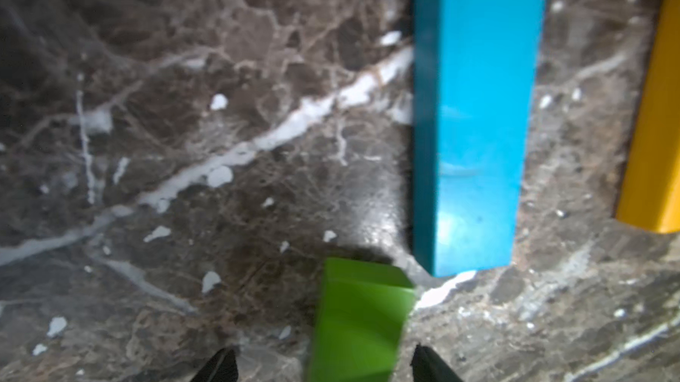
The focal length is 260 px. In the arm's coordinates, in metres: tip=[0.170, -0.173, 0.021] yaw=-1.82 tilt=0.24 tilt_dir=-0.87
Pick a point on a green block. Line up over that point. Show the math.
Green block: pixel (368, 298)
Going straight down, the gripper lands at: (321, 358)
Offset right in the picture ≈ 0.014 m
Offset up in the picture ≈ 0.027 m
Picture right, in the arm's axes = (cos(yaw), sin(yaw)) = (cos(-1.82), sin(-1.82)) = (-0.247, -0.969)
Picture up, in the arm's axes = (-sin(yaw), cos(yaw)) = (0.969, -0.247)
Move = offset right × picture right + offset up × picture up = 0.014 × (-0.247, -0.969) + 0.027 × (0.969, -0.247) = (0.023, -0.020) m
Target = tip + move = (0.170, -0.173) + (0.023, -0.020) = (0.193, -0.193) m
Distance to move = √(0.023² + (-0.020)²) = 0.030 m
Already lined up (within 0.02 m)? 0.030 ≥ 0.02, so no
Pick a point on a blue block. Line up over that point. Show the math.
Blue block: pixel (476, 34)
Going straight down, the gripper lands at: (321, 358)
Offset right in the picture ≈ 0.040 m
Offset up in the picture ≈ 0.098 m
Picture right, in the arm's axes = (cos(yaw), sin(yaw)) = (cos(-1.82), sin(-1.82)) = (-0.247, -0.969)
Picture up, in the arm's axes = (-sin(yaw), cos(yaw)) = (0.969, -0.247)
Move = offset right × picture right + offset up × picture up = 0.040 × (-0.247, -0.969) + 0.098 × (0.969, -0.247) = (0.085, -0.063) m
Target = tip + move = (0.170, -0.173) + (0.085, -0.063) = (0.255, -0.236) m
Distance to move = √(0.085² + (-0.063)²) = 0.106 m
Already lined up (within 0.02 m)? 0.106 ≥ 0.02, so no
